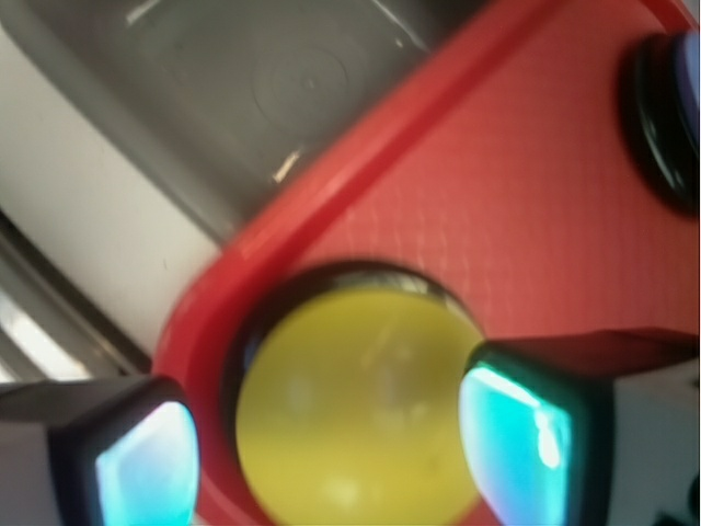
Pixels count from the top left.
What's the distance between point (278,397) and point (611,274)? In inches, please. 5.2 inches
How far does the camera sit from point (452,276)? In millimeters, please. 126 millimeters
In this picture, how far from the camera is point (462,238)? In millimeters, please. 127 millimeters
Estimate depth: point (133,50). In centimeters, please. 12.0 centimeters
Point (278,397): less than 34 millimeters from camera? No
